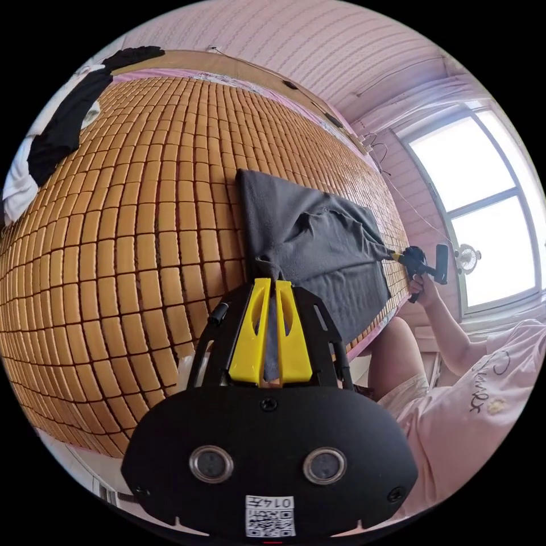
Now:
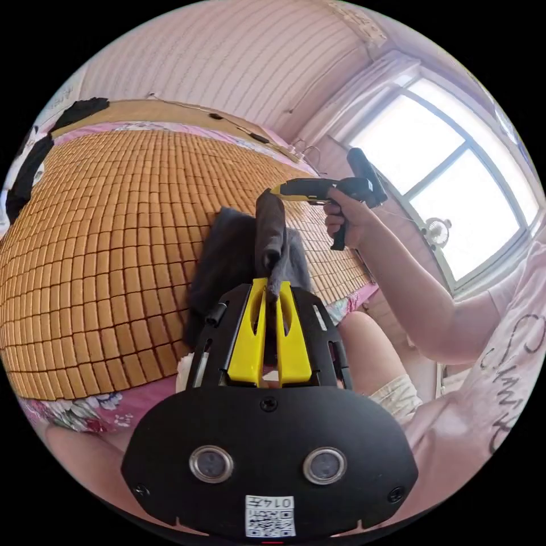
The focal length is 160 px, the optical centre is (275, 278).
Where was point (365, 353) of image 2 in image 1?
[403, 353]
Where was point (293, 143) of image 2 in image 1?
[355, 126]
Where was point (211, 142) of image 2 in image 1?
[304, 121]
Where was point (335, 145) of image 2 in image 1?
[396, 141]
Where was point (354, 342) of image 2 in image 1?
[397, 344]
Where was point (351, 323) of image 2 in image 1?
[395, 328]
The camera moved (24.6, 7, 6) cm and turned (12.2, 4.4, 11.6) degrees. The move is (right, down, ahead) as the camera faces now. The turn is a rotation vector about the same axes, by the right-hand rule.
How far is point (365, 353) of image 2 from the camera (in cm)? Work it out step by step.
Same point in image 1: (403, 353)
Lens distortion: too large to triangulate
Estimated depth ≈ 33.4 cm
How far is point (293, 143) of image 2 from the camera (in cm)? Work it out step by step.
Same point in image 1: (355, 126)
Lens distortion: too large to triangulate
Estimated depth ≈ 161.1 cm
